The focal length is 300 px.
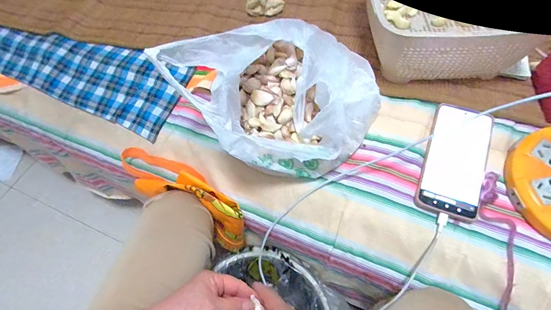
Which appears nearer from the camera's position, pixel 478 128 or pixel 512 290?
pixel 512 290

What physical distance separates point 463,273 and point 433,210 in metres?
0.087

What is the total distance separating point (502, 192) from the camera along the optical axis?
0.394m

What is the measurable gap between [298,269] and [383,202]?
0.197m

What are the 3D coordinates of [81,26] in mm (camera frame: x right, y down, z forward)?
(-391, -260, 602)

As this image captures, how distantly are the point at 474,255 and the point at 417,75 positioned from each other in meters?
0.266

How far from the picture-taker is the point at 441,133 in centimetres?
43.2

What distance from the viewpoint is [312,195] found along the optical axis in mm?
429

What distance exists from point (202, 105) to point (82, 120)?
0.342m

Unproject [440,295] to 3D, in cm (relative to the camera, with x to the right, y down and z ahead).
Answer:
(19.9, 17.0, 36.1)

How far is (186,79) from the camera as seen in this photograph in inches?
20.55

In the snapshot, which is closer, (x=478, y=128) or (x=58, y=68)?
(x=478, y=128)

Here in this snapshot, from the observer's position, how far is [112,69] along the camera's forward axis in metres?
0.543

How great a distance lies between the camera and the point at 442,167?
1.353ft

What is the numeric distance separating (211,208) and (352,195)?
209 millimetres

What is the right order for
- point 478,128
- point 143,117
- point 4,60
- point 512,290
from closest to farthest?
point 512,290 < point 478,128 < point 143,117 < point 4,60

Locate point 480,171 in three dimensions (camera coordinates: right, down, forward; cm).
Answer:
(27.8, 2.3, 40.6)

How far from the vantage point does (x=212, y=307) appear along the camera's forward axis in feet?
1.150

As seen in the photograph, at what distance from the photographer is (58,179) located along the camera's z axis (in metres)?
1.020

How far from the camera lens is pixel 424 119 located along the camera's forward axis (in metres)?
0.446

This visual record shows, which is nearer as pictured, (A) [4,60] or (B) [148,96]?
(B) [148,96]

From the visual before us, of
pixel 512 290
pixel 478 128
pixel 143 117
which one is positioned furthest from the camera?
pixel 143 117

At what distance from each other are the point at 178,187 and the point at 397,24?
46.6 centimetres
